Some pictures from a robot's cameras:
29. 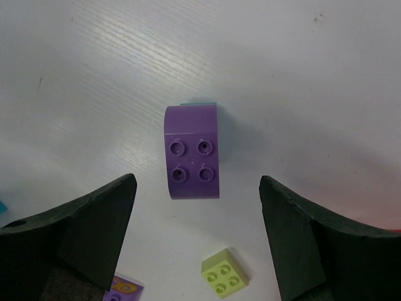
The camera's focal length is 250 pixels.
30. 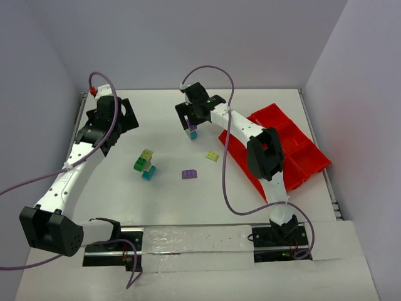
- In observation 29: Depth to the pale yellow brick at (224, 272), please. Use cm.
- around 25.0 centimetres
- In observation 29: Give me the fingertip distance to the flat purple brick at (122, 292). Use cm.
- around 19.7 centimetres
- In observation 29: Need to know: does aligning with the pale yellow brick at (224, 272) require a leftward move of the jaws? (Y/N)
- N
